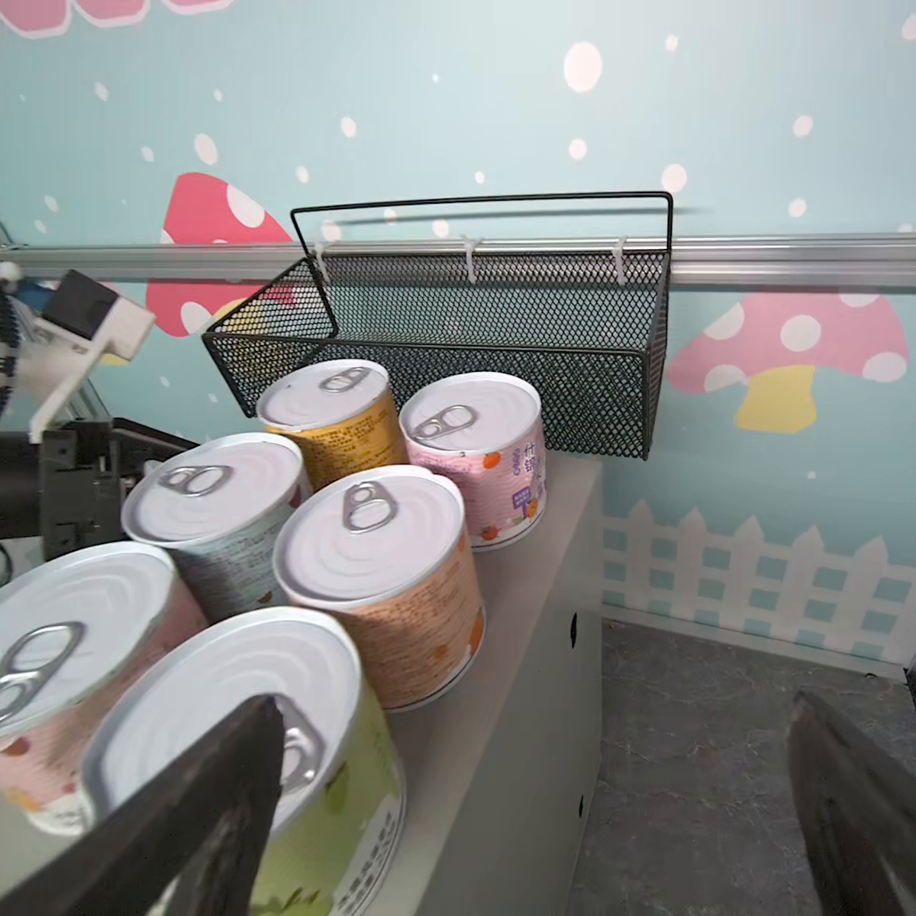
Prompt: How far must the arm move sideways so the gripper is aligned with the green can at [282, 653] (m)? Answer in JSON. Count right as positive.
Response: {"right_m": -0.078}

Prompt: Side offset from my fingertips to the orange can at [328, 405] (m)? Answer in JSON. Use signs: + is right.
Response: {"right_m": -0.112}

Prompt: Which way should the end effector shift to line up with the pink can at [471, 421], left or right? Answer in JSON.
Response: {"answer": "left"}

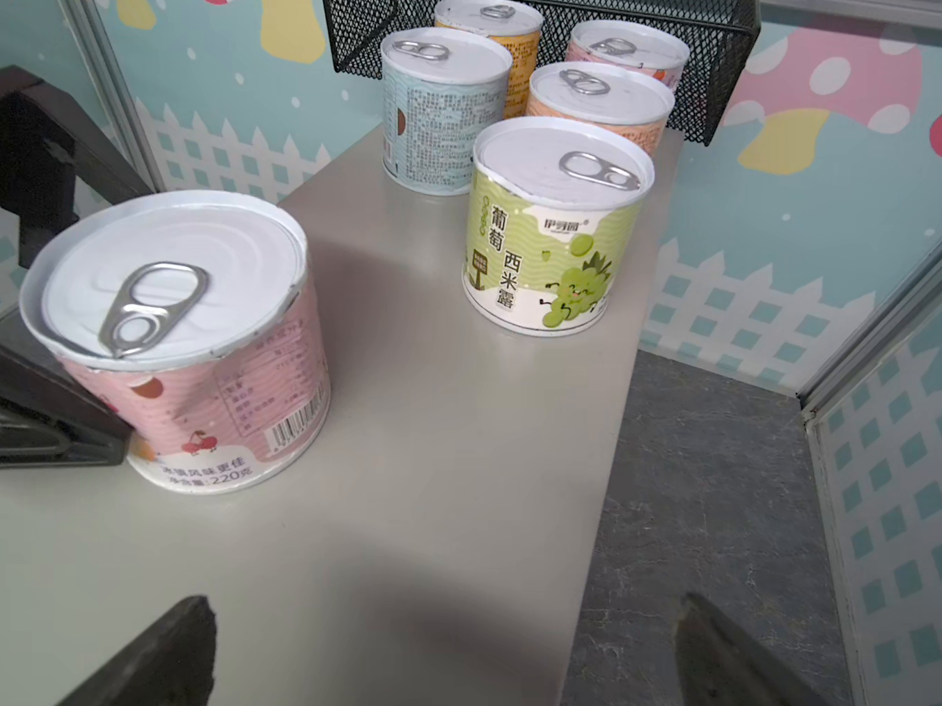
Prompt: How far must the arm move sideways so the gripper is aligned with the light blue can at [443, 69] (m)? Answer in JSON. Count right as positive.
Response: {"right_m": 0.003}

Prompt: Side offset from my fingertips to the yellow can at [498, 19] (m)? Answer in JSON. Count right as positive.
Response: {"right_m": 0.042}

Prompt: Which way should the end effector shift to line up with the pink-white can at [169, 295], left or right? Answer in JSON.
Response: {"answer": "left"}

